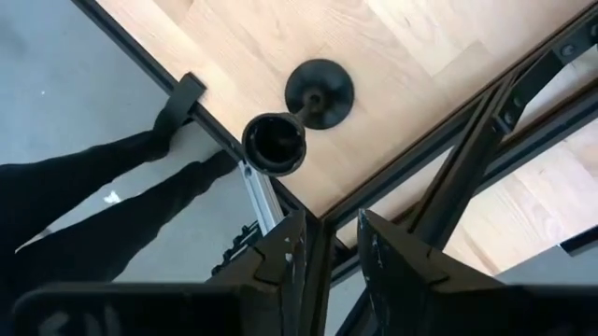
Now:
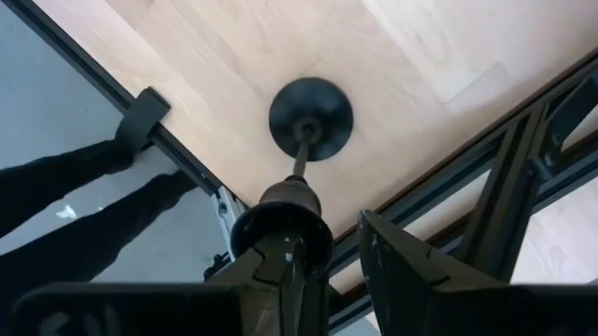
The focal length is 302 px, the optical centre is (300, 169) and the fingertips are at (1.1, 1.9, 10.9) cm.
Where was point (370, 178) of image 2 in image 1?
[371, 145]
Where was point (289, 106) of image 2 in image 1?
[301, 83]
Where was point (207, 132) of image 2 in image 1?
[235, 107]
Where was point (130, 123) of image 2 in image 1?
[174, 102]
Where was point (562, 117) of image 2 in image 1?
[525, 83]
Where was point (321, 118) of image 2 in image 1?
[325, 91]
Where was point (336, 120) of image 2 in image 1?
[337, 93]
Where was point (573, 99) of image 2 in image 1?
[535, 68]
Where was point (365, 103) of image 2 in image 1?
[364, 79]
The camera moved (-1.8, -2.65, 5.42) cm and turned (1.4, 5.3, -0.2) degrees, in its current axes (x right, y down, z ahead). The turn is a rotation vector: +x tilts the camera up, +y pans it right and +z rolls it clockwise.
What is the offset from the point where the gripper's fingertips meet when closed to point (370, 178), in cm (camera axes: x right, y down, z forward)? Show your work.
Same point in image 1: (371, 145)
Lens distortion: small
With the camera's turn undone = (371, 145) rotated by (-1.4, -5.3, 0.2) degrees = (342, 153)
Shift in x = 342 - 370 = -28 px
Pixels from centre = 342 - 300 = 42 px
Depth = (focal length * move right - pixels from centre * move ahead) / shift = (302 * (-1.8) - 42 * 5.42) / (-28) = (-543.6 - 227.64) / (-28) = -771.24 / (-28) = 27.5 cm
Right of the camera = (x - centre x) * depth / focal length = (370 - 300) * 27.5 / 302 = 6.4 cm
Down from the camera = (y - centre y) * depth / focal length = (178 - 169) * 27.5 / 302 = 0.8 cm
From the fingertips = (right, down, depth) - fingertips = (6.4, 0.8, 27.5) - (1.1, 1.9, 10.9) = (5.3, -1.1, 16.6) cm
Between the fingers? no
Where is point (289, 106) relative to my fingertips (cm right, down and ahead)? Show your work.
Same point in image 1: (301, 83)
Lens distortion: small
With the camera's turn undone = (301, 83) rotated by (-1.4, -5.3, 0.2) degrees = (273, 91)
Shift in x = 273 - 289 = -16 px
Pixels from centre = 273 - 300 = -27 px
Depth = (focal length * move right - pixels from centre * move ahead) / shift = (302 * (-1.8) - (-27) * 5.42) / (-16) = (-543.6 - (-146.34)) / (-16) = -397.26 / (-16) = 24.8 cm
Right of the camera = (x - centre x) * depth / focal length = (289 - 300) * 24.8 / 302 = -0.9 cm
Down from the camera = (y - centre y) * depth / focal length = (106 - 169) * 24.8 / 302 = -5.2 cm
From the fingertips = (right, down, depth) - fingertips = (-0.9, -5.2, 24.8) - (1.1, 1.9, 10.9) = (-2.0, -7.1, 13.9) cm
Between the fingers? no
